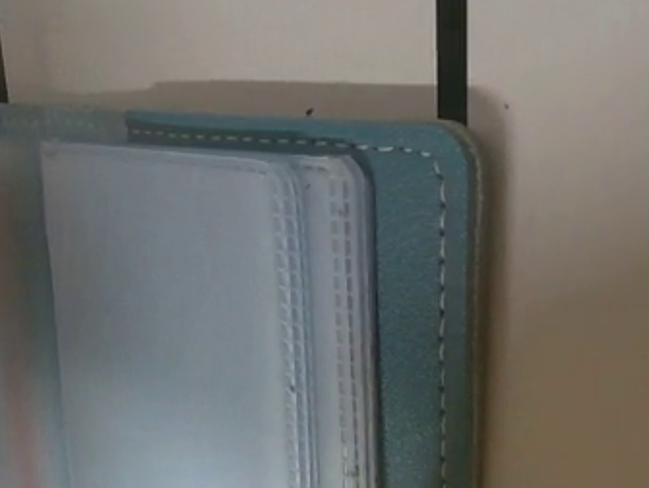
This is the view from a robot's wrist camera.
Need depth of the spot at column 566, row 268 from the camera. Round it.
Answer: The spot at column 566, row 268 sits about 8 cm away.
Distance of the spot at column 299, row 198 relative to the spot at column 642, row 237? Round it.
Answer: 4 cm
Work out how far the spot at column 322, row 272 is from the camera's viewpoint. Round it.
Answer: Looks like 9 cm.
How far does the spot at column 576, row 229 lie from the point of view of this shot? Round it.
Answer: Looks like 7 cm.
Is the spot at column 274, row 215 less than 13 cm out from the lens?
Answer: Yes
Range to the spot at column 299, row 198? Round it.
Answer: The depth is 9 cm.
